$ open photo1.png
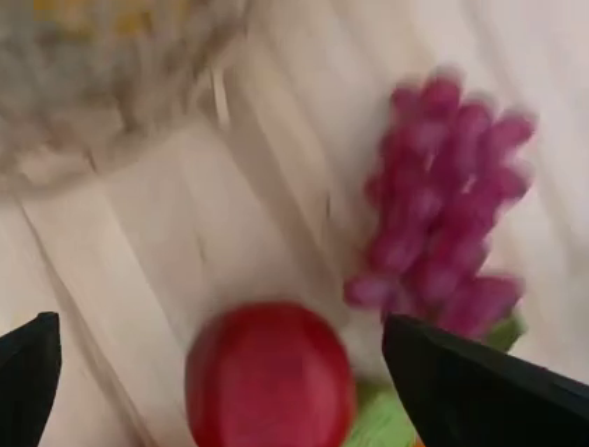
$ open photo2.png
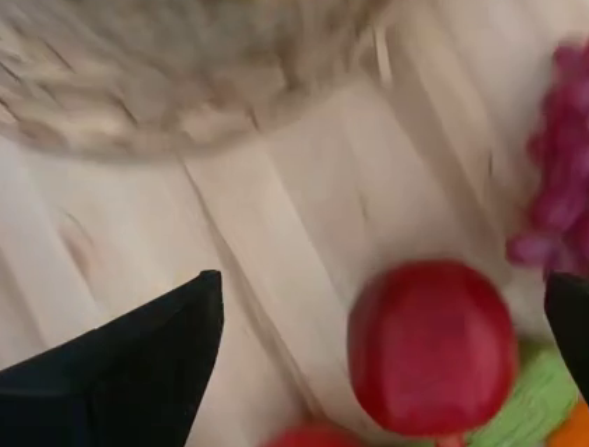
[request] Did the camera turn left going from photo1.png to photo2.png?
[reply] Yes
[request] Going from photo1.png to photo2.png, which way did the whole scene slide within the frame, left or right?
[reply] Right
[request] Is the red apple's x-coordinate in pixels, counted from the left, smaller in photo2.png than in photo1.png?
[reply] No
